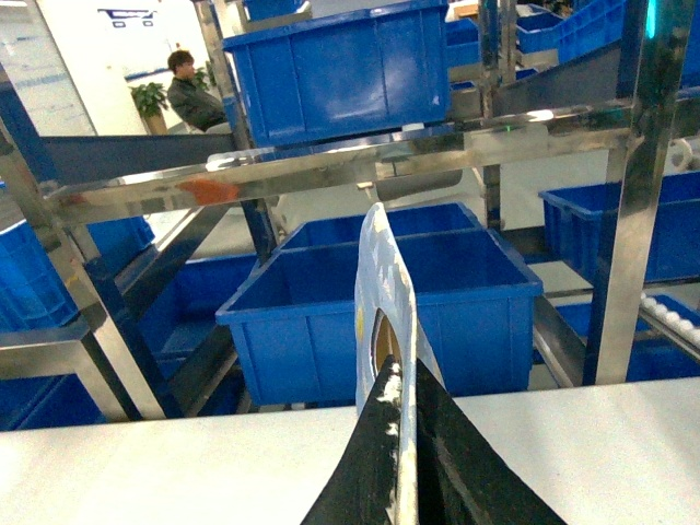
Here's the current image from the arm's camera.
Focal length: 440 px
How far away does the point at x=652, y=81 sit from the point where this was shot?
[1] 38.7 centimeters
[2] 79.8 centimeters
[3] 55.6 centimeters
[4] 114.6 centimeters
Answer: 1
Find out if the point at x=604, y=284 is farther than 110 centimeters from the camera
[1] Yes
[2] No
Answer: 2
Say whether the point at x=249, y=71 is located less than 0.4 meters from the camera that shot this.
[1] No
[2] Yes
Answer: 1
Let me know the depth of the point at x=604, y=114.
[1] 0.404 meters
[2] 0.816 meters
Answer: 1
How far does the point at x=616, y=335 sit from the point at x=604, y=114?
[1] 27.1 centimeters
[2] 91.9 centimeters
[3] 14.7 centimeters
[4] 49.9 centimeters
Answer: 1
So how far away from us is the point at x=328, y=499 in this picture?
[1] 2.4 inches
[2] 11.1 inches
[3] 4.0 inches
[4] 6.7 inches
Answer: 1
